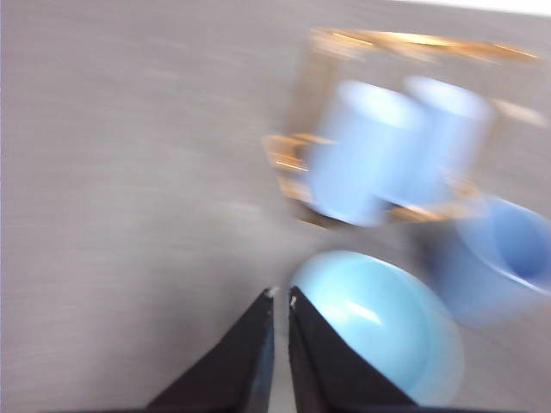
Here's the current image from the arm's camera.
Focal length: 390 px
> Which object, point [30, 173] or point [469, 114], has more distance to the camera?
point [30, 173]
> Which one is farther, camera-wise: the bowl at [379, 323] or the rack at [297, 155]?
the rack
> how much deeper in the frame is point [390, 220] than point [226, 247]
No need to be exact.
~63 mm
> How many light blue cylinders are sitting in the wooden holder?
There are two light blue cylinders in it.
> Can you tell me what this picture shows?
A blurry view of a grey surface with a light blue bowl, a darker blue cup-like container and a wooden rack holding pale blue cup-like items, with dark gripper tips at the bottom.
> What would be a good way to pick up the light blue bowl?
Pinch it gently by the rim.
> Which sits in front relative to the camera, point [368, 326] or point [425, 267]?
point [368, 326]
